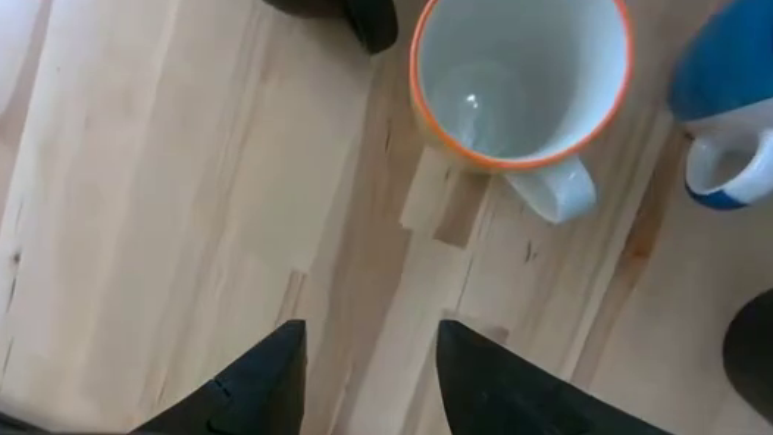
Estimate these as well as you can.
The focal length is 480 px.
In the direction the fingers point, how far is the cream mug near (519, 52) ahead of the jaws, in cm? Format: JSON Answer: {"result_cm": 17.9}
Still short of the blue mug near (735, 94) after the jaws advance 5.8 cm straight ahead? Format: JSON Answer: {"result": true}
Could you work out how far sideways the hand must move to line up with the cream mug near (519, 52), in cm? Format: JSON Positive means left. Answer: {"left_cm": -8.7}
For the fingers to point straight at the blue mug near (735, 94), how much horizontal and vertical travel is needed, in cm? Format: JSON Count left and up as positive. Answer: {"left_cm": -16.4, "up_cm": 5.3}
